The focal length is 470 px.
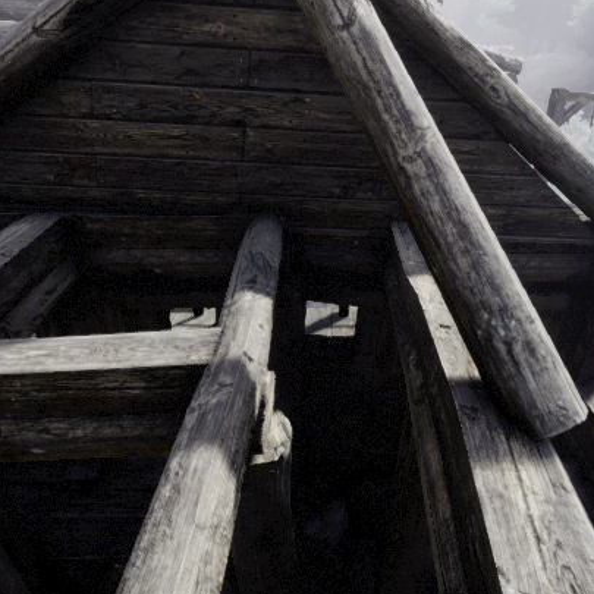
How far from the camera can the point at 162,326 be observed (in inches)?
246

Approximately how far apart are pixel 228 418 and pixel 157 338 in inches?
37.8

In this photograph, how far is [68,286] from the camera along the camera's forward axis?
5241 mm

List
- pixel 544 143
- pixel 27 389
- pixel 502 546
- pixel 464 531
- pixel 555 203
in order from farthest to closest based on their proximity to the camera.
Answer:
pixel 555 203, pixel 544 143, pixel 27 389, pixel 464 531, pixel 502 546

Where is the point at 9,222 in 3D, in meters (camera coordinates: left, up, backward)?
(2.99, 0.81, -5.31)

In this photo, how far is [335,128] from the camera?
470 cm

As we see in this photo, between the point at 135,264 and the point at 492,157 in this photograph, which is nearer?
the point at 492,157

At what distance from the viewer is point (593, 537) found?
201 centimetres

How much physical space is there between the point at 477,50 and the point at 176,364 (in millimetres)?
3831

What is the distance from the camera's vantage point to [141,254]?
5414 mm

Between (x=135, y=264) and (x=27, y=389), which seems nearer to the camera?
(x=27, y=389)

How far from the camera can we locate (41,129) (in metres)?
4.95

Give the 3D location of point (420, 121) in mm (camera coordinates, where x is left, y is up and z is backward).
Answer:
(-765, 1089, -2772)

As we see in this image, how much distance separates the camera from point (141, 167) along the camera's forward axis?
507cm

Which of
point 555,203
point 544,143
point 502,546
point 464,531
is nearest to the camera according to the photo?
point 502,546

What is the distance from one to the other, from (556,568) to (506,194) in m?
3.95

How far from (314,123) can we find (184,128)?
4.33 feet

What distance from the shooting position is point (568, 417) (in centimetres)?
240

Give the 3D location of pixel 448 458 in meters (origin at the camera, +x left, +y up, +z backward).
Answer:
(-0.91, -0.95, -2.76)

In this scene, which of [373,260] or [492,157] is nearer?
[492,157]

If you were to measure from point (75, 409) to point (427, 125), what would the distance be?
287cm

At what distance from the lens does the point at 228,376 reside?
2.86 metres

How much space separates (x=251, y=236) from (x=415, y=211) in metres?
2.19
